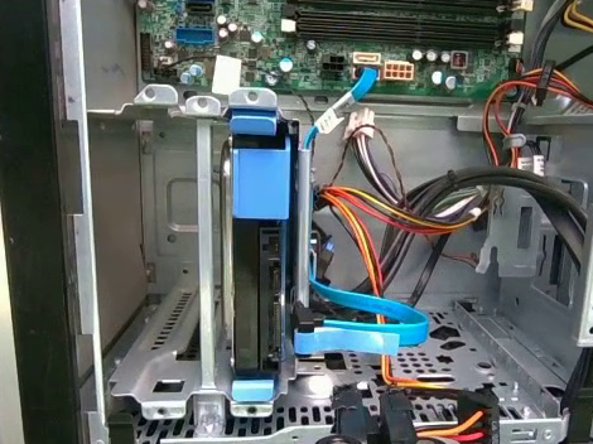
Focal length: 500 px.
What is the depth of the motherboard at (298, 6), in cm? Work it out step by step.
Real span ≈ 24.2 cm
Opposite edges: (136, 2), (522, 12)
Span in pixels = √((522 - 136)² + (12 - 2)²) = 386 px
Distance from the camera = focal length × real span / span in pixels = 500 × 24.2 / 386 = 31.3 cm
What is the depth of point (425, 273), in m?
0.363
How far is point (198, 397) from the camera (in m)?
0.210
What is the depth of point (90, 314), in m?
0.184
